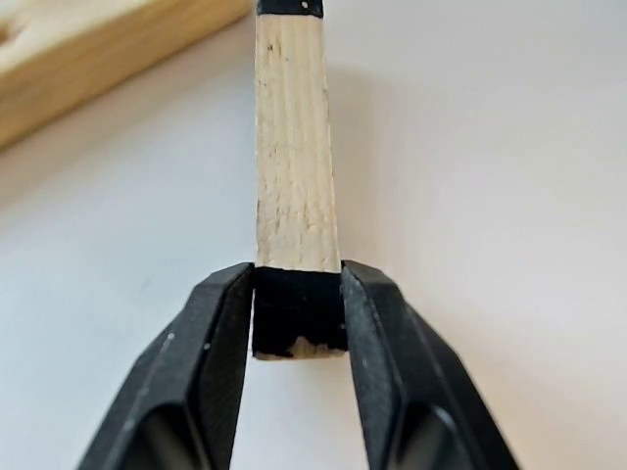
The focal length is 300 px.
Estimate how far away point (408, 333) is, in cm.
6.3
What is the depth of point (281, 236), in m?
0.099
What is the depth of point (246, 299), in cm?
8.9
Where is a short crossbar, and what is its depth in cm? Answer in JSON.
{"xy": [295, 166], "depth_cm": 10.7}
